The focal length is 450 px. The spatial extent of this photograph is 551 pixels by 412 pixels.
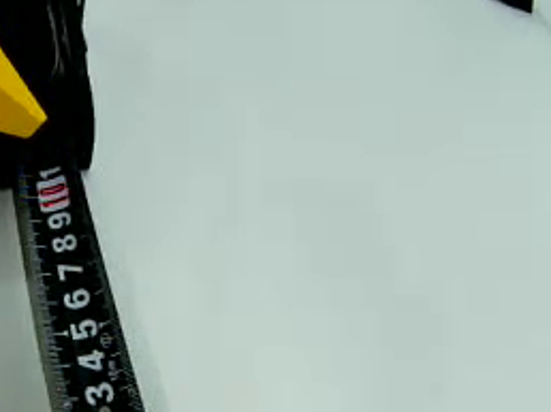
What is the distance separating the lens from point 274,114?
0.198 metres

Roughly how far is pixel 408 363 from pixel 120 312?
0.105 meters

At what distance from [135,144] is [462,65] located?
20.7 cm

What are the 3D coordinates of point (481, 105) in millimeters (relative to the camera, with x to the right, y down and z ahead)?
(126, -58, 245)

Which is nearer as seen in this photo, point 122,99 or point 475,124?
point 122,99

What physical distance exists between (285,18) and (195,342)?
180 millimetres

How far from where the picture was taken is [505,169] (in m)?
0.222

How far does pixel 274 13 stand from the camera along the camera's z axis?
0.779 ft

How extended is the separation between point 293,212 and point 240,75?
0.074 meters

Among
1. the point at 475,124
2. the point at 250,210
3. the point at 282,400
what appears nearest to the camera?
the point at 282,400

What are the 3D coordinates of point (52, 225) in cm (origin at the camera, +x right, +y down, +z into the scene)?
(-6.6, 0.5, 12.2)

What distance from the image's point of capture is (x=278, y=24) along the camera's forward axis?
9.18 inches

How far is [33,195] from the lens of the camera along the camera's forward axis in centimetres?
13.2

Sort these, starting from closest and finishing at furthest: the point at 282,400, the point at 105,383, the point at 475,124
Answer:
1. the point at 105,383
2. the point at 282,400
3. the point at 475,124

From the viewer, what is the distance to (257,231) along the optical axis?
0.547 feet

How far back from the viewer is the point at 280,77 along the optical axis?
21.1 centimetres

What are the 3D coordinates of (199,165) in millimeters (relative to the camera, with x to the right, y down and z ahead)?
(-30, -16, 176)

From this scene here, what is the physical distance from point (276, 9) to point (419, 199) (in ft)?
0.423

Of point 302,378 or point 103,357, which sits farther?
point 302,378

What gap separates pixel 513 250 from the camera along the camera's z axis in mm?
197

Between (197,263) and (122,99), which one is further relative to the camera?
(122,99)

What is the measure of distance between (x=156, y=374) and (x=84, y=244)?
0.048 m

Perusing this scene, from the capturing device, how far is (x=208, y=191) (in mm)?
171
